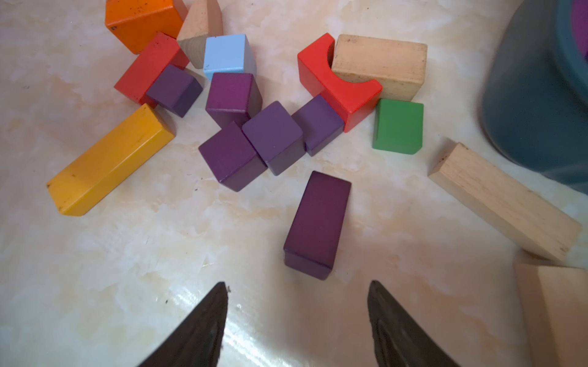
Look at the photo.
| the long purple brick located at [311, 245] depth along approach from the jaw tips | 3 cm |
